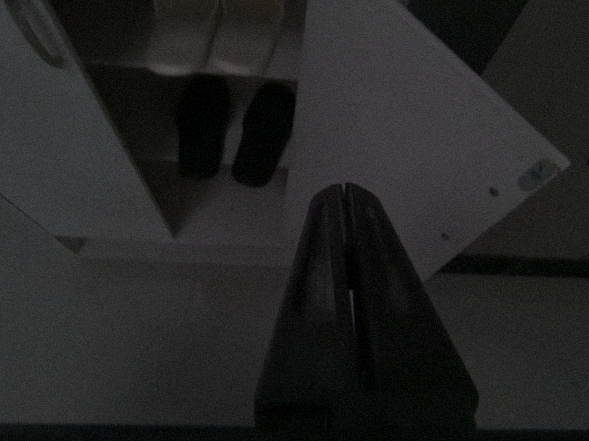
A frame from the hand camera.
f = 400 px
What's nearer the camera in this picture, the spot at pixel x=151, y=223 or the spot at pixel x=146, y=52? spot at pixel x=146, y=52
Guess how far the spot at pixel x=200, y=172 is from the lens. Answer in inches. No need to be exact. 29
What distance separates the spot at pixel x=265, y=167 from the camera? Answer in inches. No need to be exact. 30
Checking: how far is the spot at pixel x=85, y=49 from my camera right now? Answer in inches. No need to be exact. 22
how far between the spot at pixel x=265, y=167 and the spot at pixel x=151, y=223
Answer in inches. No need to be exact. 11
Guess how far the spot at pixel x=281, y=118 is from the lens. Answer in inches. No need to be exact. 30
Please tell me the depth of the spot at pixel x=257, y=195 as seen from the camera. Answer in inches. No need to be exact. 38
